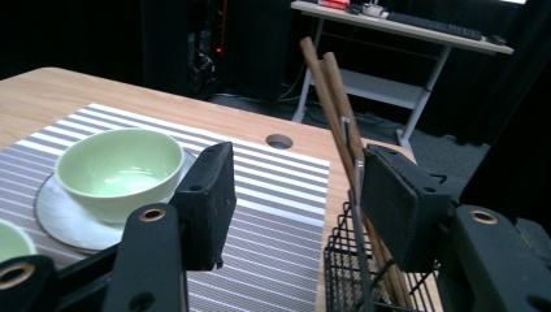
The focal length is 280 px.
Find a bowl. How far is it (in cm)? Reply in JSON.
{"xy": [120, 168], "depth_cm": 34.6}
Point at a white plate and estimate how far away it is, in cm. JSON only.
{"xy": [68, 222], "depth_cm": 29.5}
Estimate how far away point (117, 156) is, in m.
0.342
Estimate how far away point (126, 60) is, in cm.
137.6
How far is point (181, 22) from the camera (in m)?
1.440
